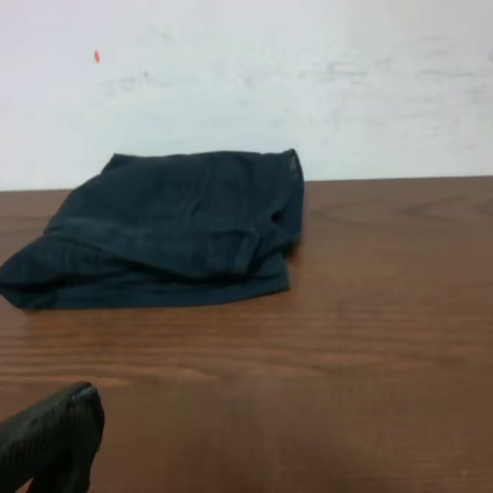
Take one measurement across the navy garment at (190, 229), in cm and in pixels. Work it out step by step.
Physical span: about 23.5 cm
Opposite edges: (44, 232), (300, 227)
Span in the image = sqrt((300 - 44)^2 + (232 - 227)^2) = 256 px
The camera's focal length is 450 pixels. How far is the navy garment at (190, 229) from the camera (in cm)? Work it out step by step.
Distance from the camera = focal length * physical span / span in the image = 450 * 23.5 / 256 = 41.3 cm
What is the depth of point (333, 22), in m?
0.517
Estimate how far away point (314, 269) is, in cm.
43.2
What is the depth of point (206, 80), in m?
0.537
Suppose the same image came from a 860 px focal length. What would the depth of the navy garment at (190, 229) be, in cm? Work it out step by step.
Distance from the camera = focal length * physical span / span in the image = 860 * 23.5 / 256 = 78.9 cm
